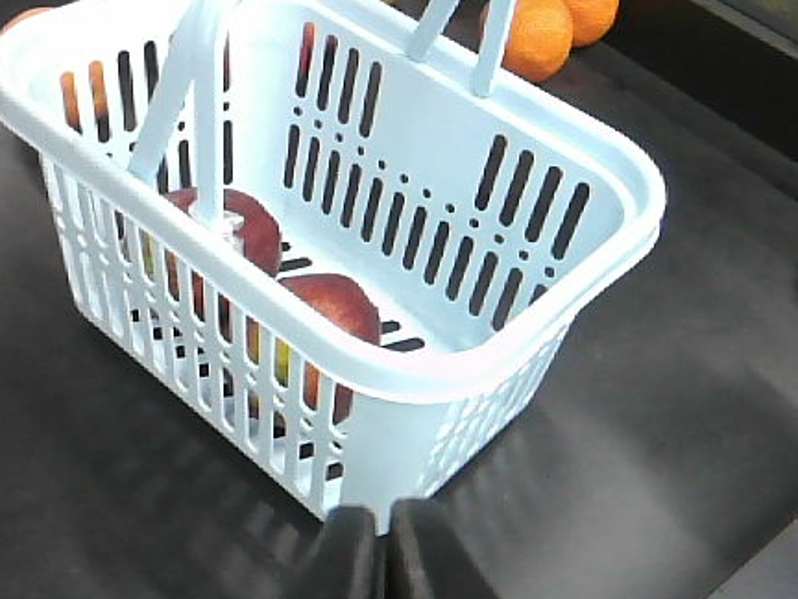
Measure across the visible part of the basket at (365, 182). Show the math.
Physical span: about 24.5 cm
Opposite edges: (102, 329), (536, 88)
Span in the image = sqrt((536 - 102)^2 + (329 - 88)^2) = 496 px
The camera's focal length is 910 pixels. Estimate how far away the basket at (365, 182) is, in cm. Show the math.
Distance from the camera = focal length * physical span / span in the image = 910 * 24.5 / 496 = 44.9 cm
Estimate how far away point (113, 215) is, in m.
0.391
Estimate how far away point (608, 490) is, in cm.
46.8
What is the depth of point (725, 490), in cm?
47.9
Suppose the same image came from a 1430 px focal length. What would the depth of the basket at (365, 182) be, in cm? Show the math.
Distance from the camera = focal length * physical span / span in the image = 1430 * 24.5 / 496 = 70.6 cm
